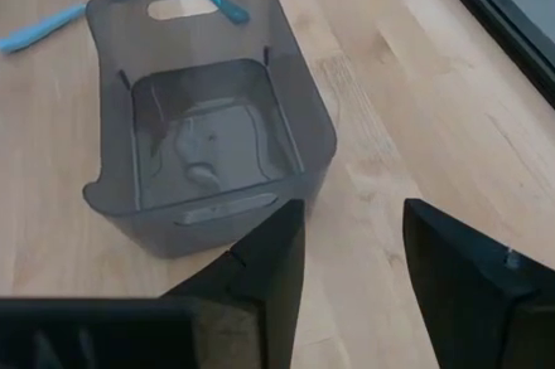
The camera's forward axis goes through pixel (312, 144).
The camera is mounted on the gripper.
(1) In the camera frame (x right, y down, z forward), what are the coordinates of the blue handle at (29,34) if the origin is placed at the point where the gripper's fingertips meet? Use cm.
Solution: (-27.5, -12.1, 26.6)
